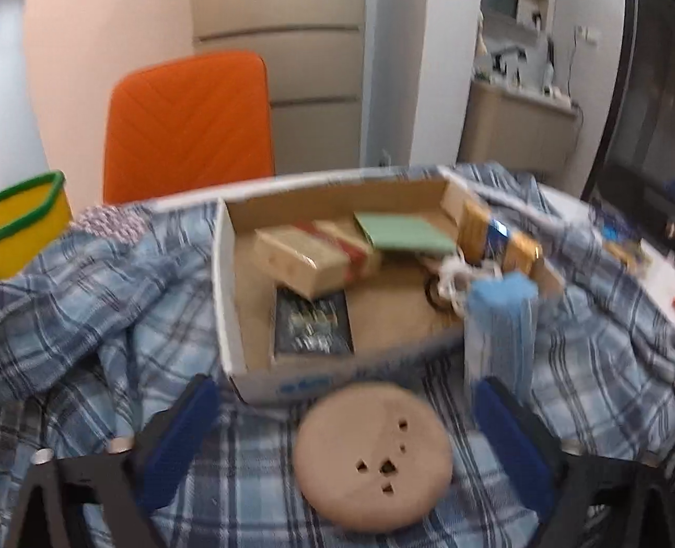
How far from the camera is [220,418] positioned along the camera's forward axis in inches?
5.93

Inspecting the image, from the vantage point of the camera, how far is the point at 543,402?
0.558ft

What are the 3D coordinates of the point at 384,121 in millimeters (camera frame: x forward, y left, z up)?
(1362, -213, 708)

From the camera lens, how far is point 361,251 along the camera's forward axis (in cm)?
22.6

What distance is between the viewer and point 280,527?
120 mm

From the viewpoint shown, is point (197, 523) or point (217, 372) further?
point (217, 372)

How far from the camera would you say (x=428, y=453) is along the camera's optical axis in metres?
0.13

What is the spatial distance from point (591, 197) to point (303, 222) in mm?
2026

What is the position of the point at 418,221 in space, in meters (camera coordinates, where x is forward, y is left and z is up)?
(0.302, -0.078, 0.052)

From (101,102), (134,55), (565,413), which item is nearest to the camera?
(565,413)

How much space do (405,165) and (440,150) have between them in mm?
165

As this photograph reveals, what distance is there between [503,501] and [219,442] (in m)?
0.16

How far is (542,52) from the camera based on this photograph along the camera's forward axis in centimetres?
134.8

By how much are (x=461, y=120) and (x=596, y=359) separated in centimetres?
123.4

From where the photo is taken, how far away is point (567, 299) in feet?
0.78

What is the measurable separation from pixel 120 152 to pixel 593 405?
77.4 centimetres

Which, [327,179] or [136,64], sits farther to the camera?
[136,64]

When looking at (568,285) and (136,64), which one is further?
(136,64)

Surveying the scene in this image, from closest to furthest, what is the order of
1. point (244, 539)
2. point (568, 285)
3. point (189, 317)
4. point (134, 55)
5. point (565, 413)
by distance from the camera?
point (244, 539) < point (565, 413) < point (189, 317) < point (568, 285) < point (134, 55)

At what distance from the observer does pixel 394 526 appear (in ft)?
0.36

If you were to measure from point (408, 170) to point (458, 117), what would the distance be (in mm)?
946

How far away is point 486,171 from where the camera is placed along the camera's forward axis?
0.42 metres

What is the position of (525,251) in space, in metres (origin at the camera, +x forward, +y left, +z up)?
(0.205, -0.137, 0.018)
